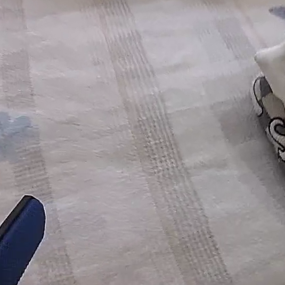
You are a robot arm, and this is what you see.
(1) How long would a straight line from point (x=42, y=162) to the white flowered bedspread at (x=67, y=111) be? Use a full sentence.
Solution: The actual distance between point (x=42, y=162) and the white flowered bedspread at (x=67, y=111) is close to 8.9 cm.
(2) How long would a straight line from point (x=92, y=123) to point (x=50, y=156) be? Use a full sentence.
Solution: The actual distance between point (x=92, y=123) and point (x=50, y=156) is close to 8.2 cm.
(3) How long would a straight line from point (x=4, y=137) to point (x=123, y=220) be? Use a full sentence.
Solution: The actual distance between point (x=4, y=137) and point (x=123, y=220) is close to 21.4 cm.
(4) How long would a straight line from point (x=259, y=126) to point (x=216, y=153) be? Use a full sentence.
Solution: The actual distance between point (x=259, y=126) and point (x=216, y=153) is close to 9.4 cm.
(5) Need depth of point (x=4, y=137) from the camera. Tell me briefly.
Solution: Looking through the camera, point (x=4, y=137) is about 46.7 cm away.
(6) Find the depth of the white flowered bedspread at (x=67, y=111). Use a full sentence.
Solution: Measured from the camera, the white flowered bedspread at (x=67, y=111) is 49.7 cm away.
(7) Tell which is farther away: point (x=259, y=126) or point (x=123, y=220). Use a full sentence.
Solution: In this photo, of point (x=259, y=126) and point (x=123, y=220), the more distant one is point (x=259, y=126).
